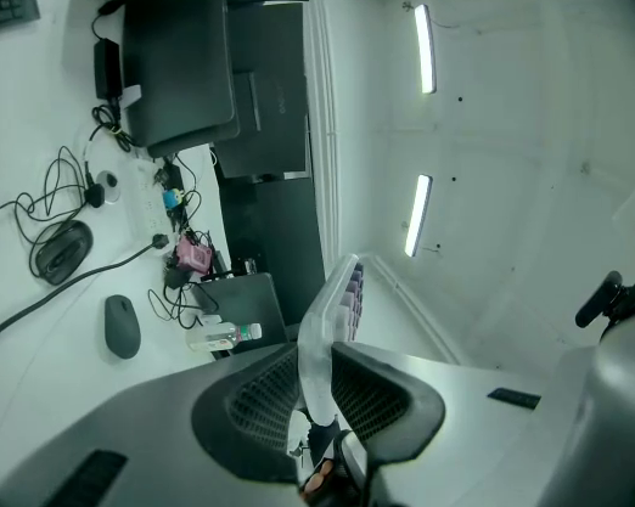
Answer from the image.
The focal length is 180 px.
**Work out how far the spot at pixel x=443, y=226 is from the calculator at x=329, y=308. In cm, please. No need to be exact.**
309

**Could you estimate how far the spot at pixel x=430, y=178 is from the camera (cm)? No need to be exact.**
197

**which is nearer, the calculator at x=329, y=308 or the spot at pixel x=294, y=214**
calculator at x=329, y=308

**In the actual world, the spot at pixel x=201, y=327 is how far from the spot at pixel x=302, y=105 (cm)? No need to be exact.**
71

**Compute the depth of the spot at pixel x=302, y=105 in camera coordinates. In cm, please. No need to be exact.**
46

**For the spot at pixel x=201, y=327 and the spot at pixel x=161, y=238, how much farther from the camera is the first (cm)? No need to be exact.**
11

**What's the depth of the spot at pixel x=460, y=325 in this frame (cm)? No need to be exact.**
238

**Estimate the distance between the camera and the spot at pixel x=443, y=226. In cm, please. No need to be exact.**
250

